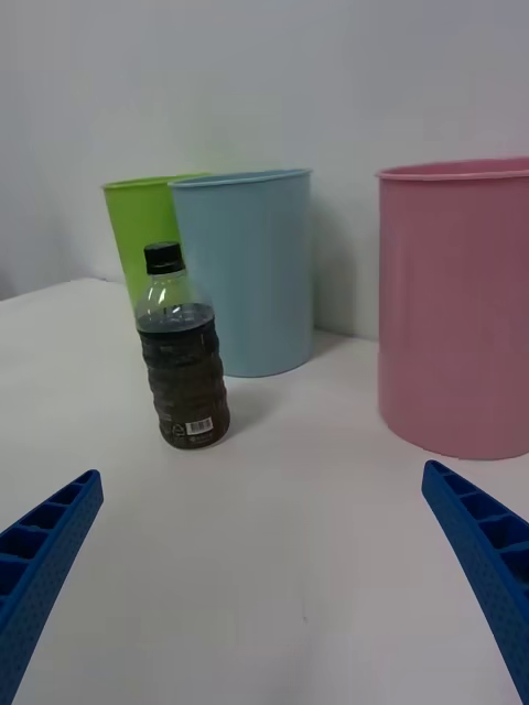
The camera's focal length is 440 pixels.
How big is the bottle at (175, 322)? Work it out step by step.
True span ≈ 18.4 cm
Edge pixels: (159, 242), (200, 446)
Span in pixels = √((200 - 159)² + (446 - 242)²) = 208 px
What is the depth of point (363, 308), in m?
0.577
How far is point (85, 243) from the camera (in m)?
0.994
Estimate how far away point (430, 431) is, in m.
0.358
